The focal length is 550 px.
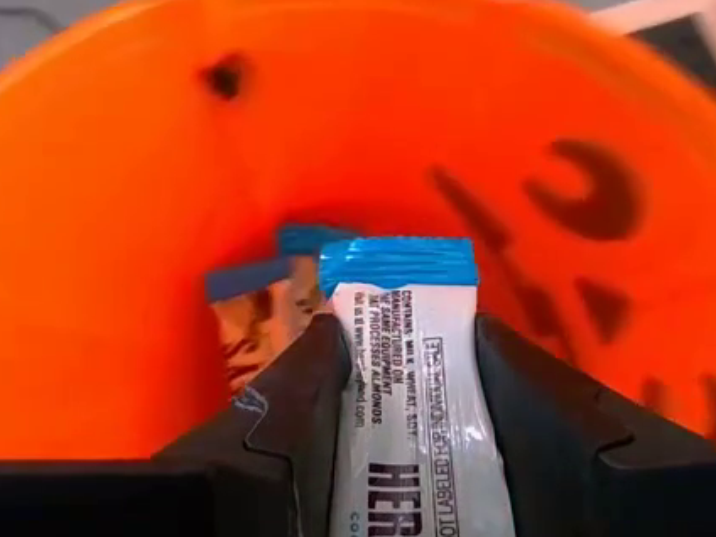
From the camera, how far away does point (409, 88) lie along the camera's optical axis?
0.145 metres

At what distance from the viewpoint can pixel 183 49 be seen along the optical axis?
4.50 inches

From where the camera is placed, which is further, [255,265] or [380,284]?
[255,265]

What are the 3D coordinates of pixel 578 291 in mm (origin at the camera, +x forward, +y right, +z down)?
(170, 69, 7)

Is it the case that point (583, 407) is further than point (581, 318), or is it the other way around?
point (581, 318)

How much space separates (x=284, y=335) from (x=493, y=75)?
10.6cm

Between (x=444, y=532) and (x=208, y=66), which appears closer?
(x=444, y=532)

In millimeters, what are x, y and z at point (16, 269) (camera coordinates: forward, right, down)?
(109, -68, 0)

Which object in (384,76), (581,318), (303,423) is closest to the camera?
(303,423)

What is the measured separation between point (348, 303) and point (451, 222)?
103mm

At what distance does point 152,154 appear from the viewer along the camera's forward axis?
13.0 cm

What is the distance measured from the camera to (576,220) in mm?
155

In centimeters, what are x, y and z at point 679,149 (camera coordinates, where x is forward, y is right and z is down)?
(12.5, 7.4, -2.7)

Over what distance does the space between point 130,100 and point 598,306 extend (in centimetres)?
13.8

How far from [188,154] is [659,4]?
0.856 feet

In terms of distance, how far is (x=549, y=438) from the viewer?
7.1 cm

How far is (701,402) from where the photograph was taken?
0.138m

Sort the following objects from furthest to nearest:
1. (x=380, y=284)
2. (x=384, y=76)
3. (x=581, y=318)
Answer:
1. (x=581, y=318)
2. (x=384, y=76)
3. (x=380, y=284)

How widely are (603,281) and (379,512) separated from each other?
4.30 inches

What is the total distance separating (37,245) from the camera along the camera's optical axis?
0.368 feet

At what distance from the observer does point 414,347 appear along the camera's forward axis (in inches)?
3.75

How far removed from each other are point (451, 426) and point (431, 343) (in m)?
0.015

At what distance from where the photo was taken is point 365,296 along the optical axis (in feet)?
0.334
